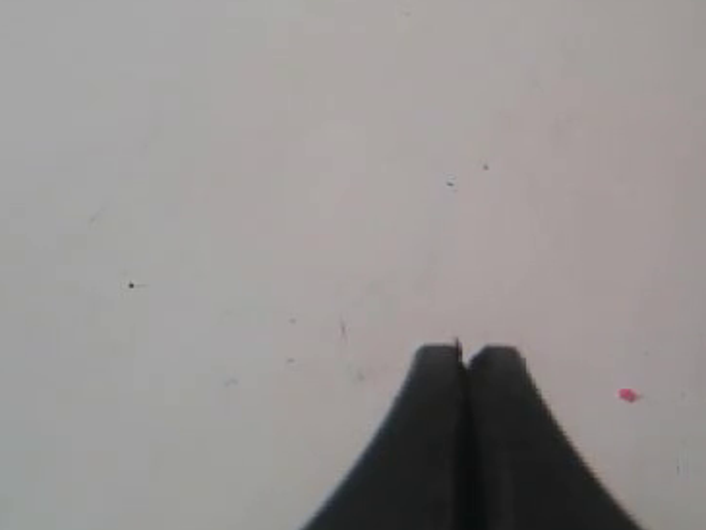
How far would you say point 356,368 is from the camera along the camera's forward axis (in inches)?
10.75

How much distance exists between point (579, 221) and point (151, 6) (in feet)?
0.65

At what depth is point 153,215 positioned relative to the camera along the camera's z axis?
311mm

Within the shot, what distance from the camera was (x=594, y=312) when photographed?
0.28m

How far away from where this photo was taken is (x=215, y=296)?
0.951ft

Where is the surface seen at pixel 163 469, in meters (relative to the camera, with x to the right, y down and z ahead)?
(-0.047, 0.051, 0.255)

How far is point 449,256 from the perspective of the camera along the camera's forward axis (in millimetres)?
300

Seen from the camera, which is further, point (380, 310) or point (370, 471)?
point (380, 310)

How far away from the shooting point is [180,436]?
0.26m

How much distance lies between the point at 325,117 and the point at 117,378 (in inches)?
4.78

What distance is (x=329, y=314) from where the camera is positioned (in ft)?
0.94

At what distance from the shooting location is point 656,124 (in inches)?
13.48

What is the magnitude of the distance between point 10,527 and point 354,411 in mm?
86

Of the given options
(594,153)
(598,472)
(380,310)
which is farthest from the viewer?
(594,153)

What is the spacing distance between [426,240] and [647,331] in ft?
0.24

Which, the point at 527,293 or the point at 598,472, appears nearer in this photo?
the point at 598,472

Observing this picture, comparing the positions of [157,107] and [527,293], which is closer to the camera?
[527,293]

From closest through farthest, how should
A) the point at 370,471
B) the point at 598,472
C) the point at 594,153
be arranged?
1. the point at 370,471
2. the point at 598,472
3. the point at 594,153

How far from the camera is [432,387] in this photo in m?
0.10

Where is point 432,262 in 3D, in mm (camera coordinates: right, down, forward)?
(25, -1, 298)

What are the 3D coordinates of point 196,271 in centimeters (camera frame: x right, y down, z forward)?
(-4.7, 0.2, 29.6)

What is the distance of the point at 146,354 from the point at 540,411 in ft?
0.64
